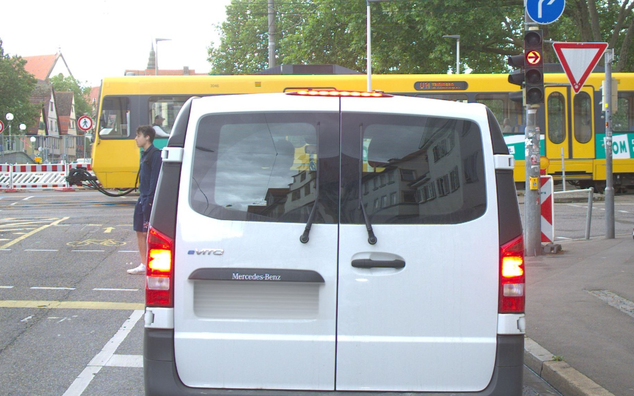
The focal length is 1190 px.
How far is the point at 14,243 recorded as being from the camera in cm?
1921

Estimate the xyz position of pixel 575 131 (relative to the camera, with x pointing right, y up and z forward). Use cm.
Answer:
(769, 195, 3548)

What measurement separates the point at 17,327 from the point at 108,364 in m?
2.15

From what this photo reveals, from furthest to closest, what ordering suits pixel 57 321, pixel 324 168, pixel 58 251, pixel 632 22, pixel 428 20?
pixel 632 22, pixel 428 20, pixel 58 251, pixel 57 321, pixel 324 168

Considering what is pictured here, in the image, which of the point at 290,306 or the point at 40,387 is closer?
the point at 290,306

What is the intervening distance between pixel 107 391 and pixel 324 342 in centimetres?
299

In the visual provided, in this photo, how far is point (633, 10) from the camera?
48.8 metres

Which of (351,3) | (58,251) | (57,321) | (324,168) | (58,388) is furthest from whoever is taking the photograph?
(351,3)

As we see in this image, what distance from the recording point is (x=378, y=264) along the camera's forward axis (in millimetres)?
5450

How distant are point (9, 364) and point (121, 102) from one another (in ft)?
84.5

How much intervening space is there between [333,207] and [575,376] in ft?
11.4

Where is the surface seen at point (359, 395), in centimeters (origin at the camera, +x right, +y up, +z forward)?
(20, -90, 548)

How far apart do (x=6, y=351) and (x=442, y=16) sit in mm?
34274

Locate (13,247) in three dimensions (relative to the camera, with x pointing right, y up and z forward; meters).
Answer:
(-4.72, -0.77, 18.54)

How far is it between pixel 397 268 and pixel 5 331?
235 inches

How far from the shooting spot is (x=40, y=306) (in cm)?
1191

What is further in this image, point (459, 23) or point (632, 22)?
point (632, 22)

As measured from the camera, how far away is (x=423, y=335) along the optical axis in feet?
17.9

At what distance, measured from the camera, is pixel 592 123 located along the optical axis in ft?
108

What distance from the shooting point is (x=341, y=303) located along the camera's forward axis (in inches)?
215

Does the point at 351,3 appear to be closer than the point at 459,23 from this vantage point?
No

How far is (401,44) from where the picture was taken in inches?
1971

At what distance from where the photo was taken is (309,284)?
17.9ft
